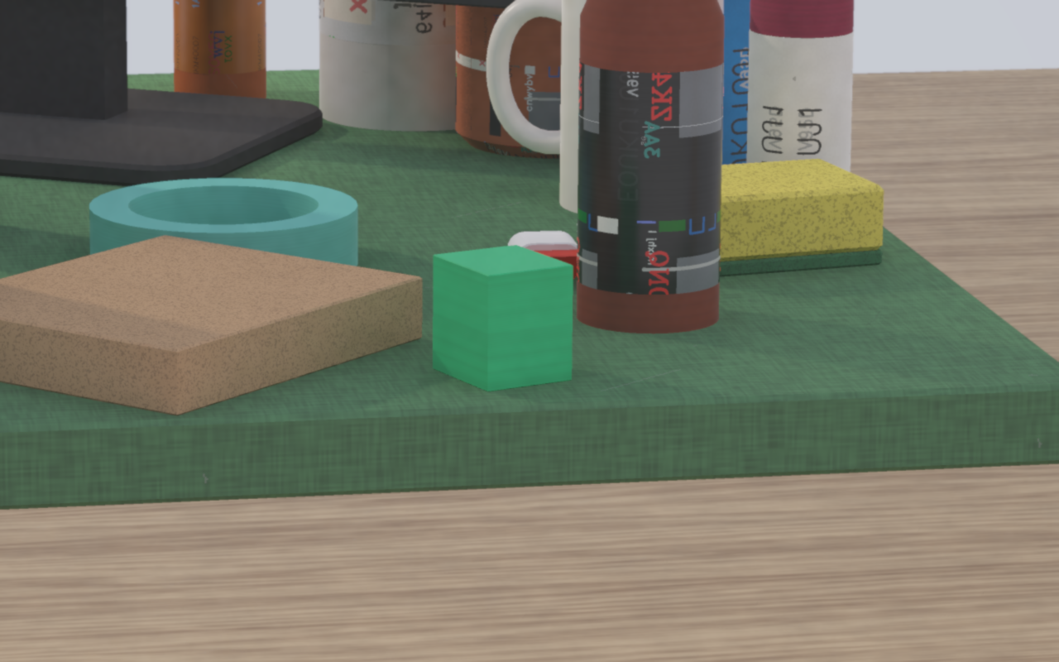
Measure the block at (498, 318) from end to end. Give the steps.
Actual size ≈ 5.2 cm
Edges: (433, 318), (572, 318)
Apparent size = 572 − 433 = 139 px
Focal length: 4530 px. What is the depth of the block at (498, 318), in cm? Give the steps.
Depth = focal length × actual size ÷ apparent size = 4530 × 5.2 ÷ 139 = 169.5 cm
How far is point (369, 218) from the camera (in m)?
1.898
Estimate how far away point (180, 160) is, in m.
1.963
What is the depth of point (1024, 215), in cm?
568.8
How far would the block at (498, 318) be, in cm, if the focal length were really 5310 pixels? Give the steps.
Depth = focal length × actual size ÷ apparent size = 5310 × 5.2 ÷ 139 = 198.6 cm
